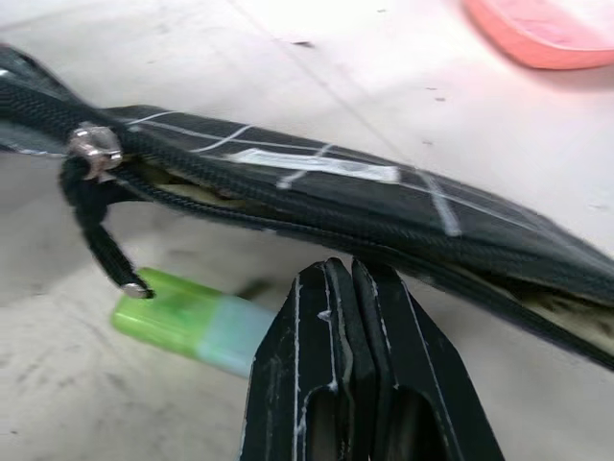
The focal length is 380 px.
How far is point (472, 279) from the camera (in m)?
0.077
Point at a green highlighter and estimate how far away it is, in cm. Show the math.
Position in the image: (193, 321)
Edge pixels: (180, 353), (203, 286)
Size in the image = √((203 - 180)² + (353 - 286)²) = 71 px
Real size ≈ 2.5 cm
Depth = focal length × real size / size in the image = 380 × 2.5 / 71 = 13.4 cm
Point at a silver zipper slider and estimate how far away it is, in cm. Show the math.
Position in the image: (94, 143)
Edge pixels: (80, 124), (107, 169)
Size in the image = √((107 - 80)² + (169 - 124)²) = 52 px
Real size ≈ 1.1 cm
Depth = focal length × real size / size in the image = 380 × 1.1 / 52 = 8.0 cm
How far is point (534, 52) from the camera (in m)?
0.238
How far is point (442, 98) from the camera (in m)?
0.236
